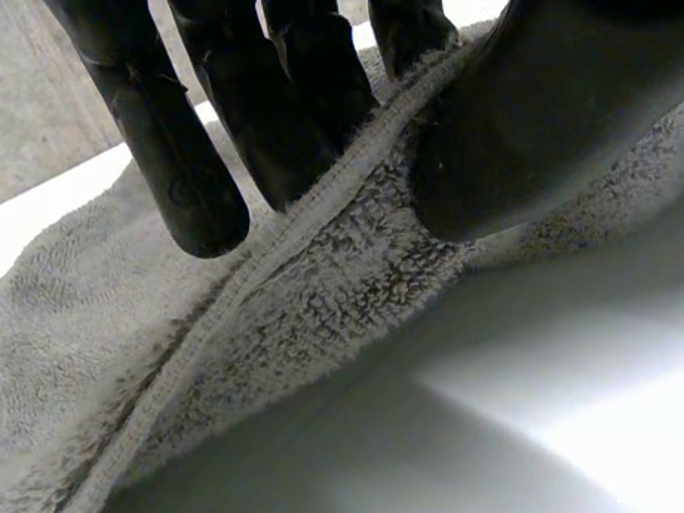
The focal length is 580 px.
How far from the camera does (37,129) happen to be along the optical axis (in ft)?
1.979

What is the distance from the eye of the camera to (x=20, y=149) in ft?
1.957

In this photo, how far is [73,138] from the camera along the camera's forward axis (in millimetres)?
624

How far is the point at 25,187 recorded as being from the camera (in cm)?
60.5

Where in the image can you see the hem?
[275, 233]

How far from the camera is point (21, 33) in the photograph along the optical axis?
0.578m

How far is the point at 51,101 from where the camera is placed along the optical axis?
604mm

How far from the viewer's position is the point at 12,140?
0.592 metres

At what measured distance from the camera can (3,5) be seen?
564 mm
